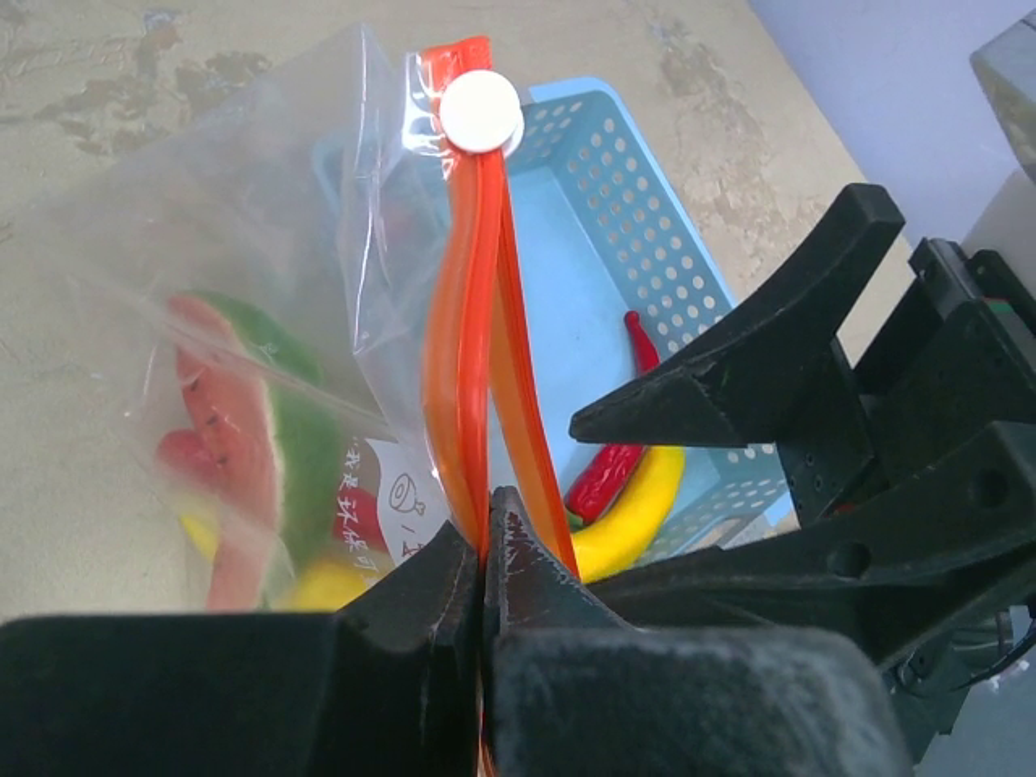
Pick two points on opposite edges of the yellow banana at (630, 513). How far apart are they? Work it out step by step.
Physical size ≈ 3.1 cm
Endpoints: (615, 500), (654, 534)
Size in the image = √((654 - 615)² + (534 - 500)²) = 52 px
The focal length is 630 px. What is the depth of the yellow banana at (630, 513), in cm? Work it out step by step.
Distance = focal length × physical size / size in the image = 630 × 3.1 / 52 = 37.6 cm
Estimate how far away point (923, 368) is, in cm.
15.8
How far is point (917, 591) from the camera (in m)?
0.143
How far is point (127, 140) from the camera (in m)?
0.350
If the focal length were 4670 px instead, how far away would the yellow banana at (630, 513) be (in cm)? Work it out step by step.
Distance = focal length × physical size / size in the image = 4670 × 3.1 / 52 = 278.4 cm
